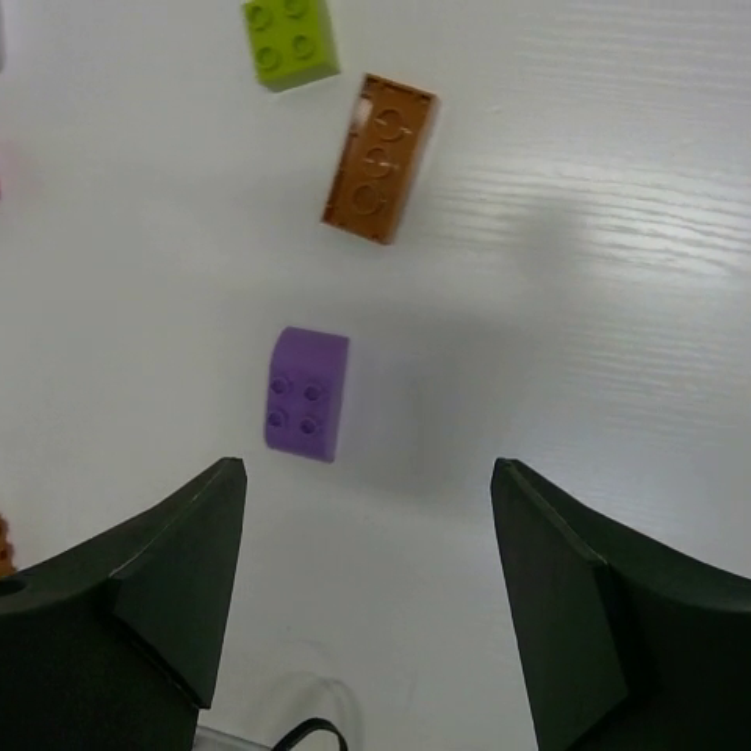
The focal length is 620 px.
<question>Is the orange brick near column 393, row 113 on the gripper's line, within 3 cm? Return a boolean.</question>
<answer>true</answer>
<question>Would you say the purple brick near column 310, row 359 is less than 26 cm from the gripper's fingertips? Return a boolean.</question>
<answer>true</answer>
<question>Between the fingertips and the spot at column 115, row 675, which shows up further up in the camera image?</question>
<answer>the fingertips</answer>
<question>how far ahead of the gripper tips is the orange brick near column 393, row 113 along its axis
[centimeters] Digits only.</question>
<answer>17.1</answer>
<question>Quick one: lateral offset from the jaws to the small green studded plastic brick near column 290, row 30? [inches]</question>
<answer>left by 1.2</answer>
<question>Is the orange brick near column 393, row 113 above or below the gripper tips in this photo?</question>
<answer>above</answer>
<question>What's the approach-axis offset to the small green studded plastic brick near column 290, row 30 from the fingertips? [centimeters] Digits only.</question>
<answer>19.0</answer>
